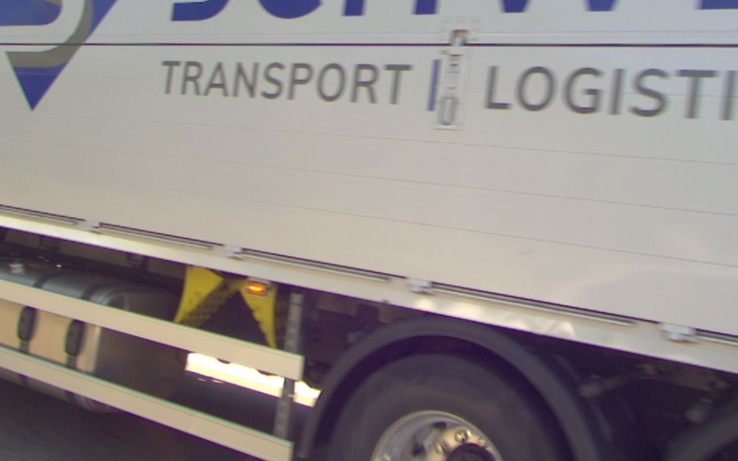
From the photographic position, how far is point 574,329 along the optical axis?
8.83 feet

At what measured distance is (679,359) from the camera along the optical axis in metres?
2.41

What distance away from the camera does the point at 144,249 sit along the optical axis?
12.6 feet

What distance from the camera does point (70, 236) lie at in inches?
163

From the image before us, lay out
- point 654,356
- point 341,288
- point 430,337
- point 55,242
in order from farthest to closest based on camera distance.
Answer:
point 55,242 > point 341,288 > point 430,337 > point 654,356

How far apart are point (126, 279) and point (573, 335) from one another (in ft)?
9.76

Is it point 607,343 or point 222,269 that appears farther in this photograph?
point 222,269

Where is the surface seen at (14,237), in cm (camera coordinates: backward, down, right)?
(-441, 4, -191)

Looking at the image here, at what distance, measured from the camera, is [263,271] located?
342 cm

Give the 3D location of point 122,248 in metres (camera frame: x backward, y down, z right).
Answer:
(-3.93, 0.08, -1.19)

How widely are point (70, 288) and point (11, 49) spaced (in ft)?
4.28

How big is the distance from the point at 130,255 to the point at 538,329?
6.87 feet

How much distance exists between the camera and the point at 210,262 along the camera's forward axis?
360cm

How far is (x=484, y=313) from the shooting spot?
2.84m

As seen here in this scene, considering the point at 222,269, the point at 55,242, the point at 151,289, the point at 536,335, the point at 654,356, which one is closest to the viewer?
the point at 654,356

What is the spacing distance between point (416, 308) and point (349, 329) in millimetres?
641

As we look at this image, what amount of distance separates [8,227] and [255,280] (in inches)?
70.4

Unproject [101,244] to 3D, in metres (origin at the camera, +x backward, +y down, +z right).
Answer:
(-4.02, 0.07, -1.32)

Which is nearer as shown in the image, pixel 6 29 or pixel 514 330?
pixel 514 330

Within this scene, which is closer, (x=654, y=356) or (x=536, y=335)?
(x=654, y=356)

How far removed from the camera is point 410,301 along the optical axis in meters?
3.02

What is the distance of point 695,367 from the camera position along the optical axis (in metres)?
2.41

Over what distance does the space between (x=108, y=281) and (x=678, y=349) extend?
3.30 m
